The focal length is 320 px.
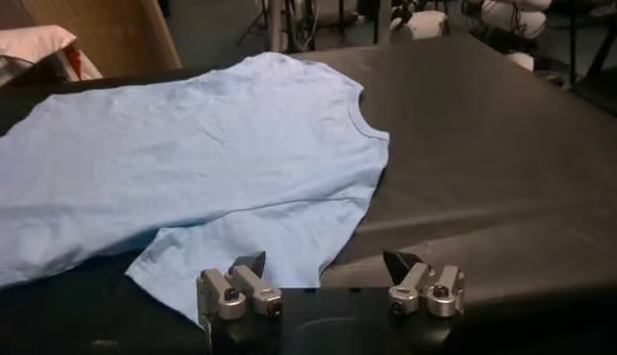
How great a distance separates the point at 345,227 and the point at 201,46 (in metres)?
3.49

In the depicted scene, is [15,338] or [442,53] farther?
[442,53]

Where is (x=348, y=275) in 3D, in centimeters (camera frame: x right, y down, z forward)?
(3.2, 7.8, 26.3)

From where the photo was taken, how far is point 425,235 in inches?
11.33

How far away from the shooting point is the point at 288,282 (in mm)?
260

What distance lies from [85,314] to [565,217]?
0.43 m

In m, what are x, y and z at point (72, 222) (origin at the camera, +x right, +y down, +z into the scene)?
(-0.249, 0.043, 0.330)

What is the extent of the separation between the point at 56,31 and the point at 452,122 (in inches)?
50.74

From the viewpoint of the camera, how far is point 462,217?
0.30 meters

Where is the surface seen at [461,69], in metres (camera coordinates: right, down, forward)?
(0.261, -0.192, 0.543)

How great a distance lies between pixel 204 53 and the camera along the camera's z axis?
10.126 feet

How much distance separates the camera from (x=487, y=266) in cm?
25.9

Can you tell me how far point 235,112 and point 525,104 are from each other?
0.42 meters

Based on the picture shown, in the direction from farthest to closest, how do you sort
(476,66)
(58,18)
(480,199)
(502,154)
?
(58,18)
(476,66)
(502,154)
(480,199)

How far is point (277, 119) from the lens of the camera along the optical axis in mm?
459

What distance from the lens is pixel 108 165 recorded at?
403 mm

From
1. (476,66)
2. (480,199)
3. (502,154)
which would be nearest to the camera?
(480,199)

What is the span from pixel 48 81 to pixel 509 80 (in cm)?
142.3

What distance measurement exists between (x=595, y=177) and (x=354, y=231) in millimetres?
262

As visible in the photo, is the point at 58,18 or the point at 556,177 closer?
the point at 556,177

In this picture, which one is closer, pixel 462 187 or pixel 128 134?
pixel 462 187

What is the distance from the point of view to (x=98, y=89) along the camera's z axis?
59.3 centimetres

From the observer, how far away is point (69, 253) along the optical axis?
28.7 centimetres
